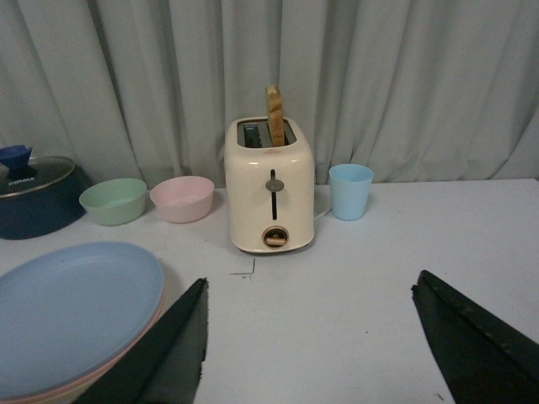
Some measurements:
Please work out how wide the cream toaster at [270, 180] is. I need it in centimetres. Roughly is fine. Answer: 12 cm
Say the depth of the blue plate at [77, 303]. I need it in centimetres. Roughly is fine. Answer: 44 cm
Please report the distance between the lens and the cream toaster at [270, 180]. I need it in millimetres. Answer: 445 mm
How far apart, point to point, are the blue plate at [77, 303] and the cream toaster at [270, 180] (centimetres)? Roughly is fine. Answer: 30 cm
